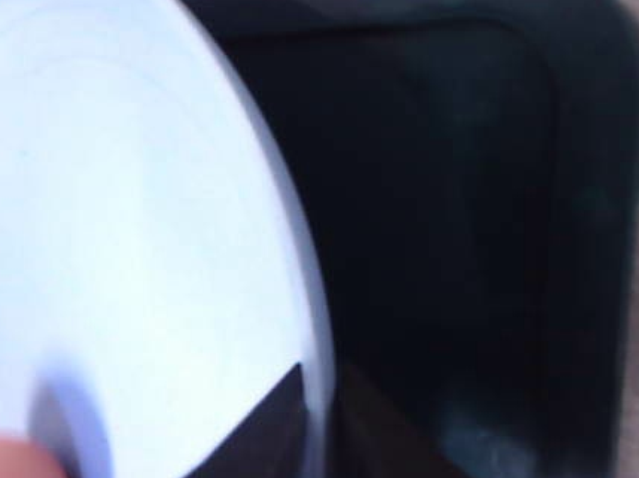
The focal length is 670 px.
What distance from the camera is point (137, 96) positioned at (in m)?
0.149

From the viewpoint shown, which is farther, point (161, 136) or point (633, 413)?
point (161, 136)

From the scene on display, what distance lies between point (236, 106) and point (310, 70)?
0.035m

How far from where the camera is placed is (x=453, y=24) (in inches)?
4.55

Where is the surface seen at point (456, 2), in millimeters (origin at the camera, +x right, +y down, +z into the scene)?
(23, -40, 112)

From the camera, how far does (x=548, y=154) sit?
0.363ft

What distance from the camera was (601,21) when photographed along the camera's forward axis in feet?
0.325

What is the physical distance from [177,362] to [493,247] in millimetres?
79

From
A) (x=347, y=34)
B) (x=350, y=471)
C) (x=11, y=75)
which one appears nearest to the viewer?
(x=350, y=471)

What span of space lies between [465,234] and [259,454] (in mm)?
55

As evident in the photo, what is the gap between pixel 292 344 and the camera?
131mm

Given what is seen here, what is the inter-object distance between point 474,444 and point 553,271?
0.120 ft

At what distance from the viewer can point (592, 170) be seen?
0.345ft

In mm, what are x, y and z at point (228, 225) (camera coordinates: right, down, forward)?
(-19, -3, 139)

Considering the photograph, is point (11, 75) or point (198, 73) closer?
point (198, 73)

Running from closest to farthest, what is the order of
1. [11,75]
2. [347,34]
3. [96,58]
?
[347,34], [96,58], [11,75]

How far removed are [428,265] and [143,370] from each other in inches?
3.12

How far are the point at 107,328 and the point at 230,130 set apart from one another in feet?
0.230

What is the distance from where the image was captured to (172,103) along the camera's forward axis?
0.142 meters

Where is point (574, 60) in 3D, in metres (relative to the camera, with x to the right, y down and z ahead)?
(0.039, -0.027, 0.103)

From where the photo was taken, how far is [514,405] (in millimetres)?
120

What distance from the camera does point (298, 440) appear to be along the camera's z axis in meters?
0.096

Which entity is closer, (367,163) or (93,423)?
(367,163)
